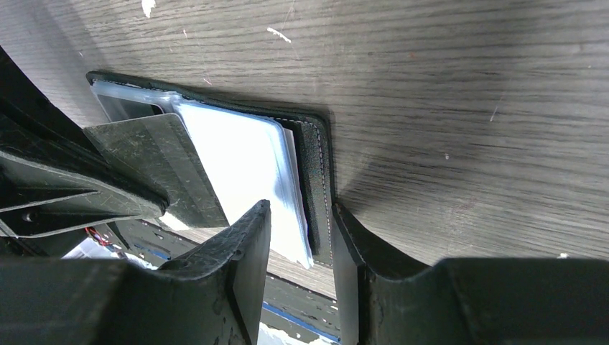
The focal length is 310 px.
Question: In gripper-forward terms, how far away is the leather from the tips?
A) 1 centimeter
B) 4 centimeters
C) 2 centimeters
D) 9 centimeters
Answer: A

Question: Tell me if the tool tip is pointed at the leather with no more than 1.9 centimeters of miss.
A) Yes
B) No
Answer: B

